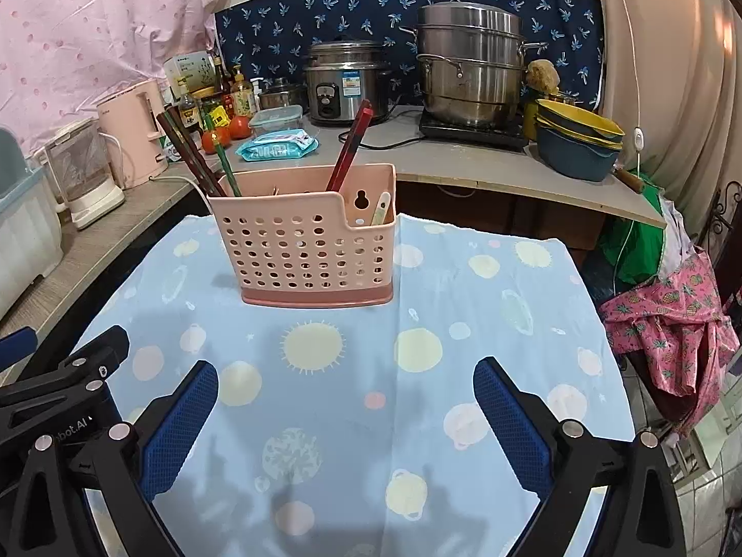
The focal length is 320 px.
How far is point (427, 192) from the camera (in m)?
0.677
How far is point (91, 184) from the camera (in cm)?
53.0
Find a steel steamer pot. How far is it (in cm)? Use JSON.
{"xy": [470, 45], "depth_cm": 54.0}
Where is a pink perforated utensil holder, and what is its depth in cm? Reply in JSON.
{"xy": [303, 246], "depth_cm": 31.7}
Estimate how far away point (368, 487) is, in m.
0.212
